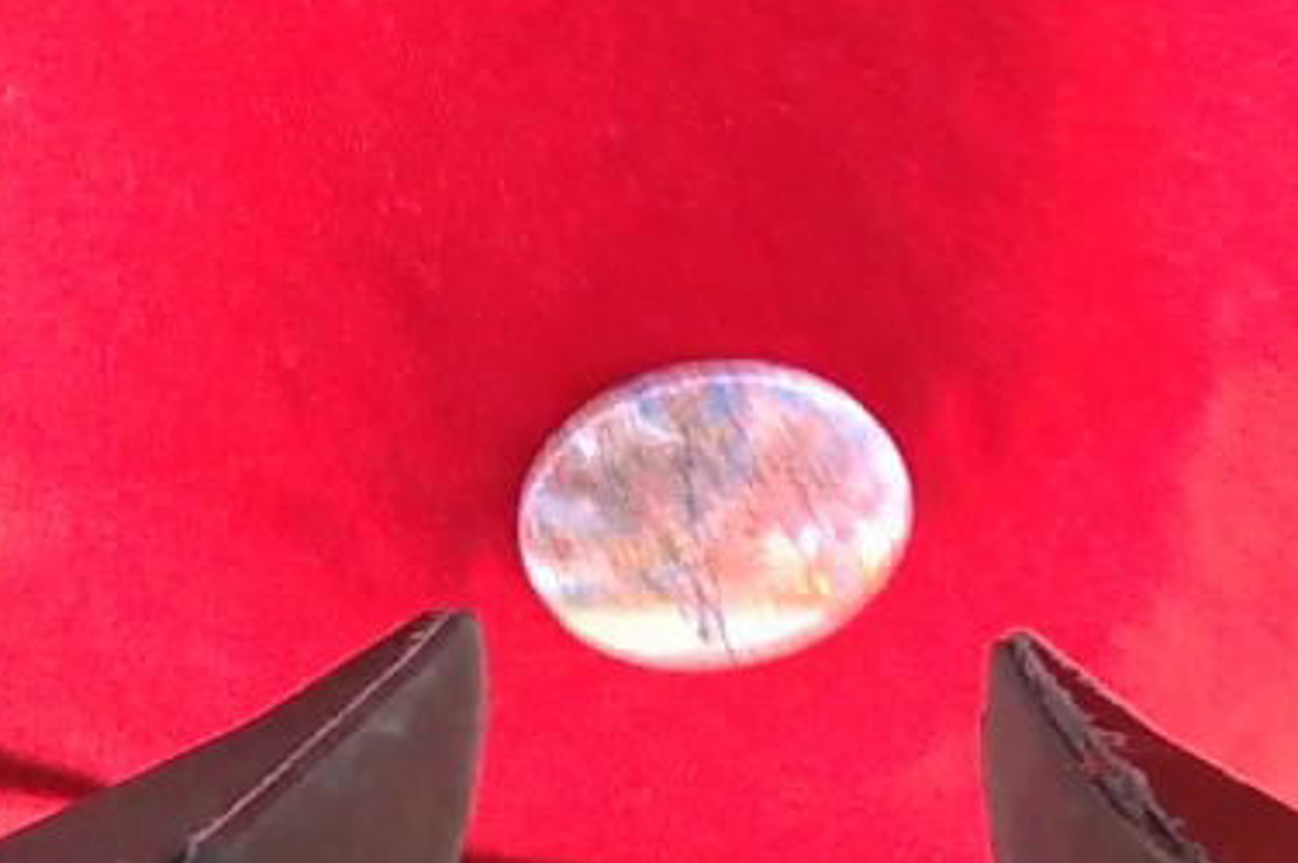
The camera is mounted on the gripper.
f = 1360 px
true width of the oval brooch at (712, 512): 4.5 cm.
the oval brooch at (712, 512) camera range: 15.3 cm.
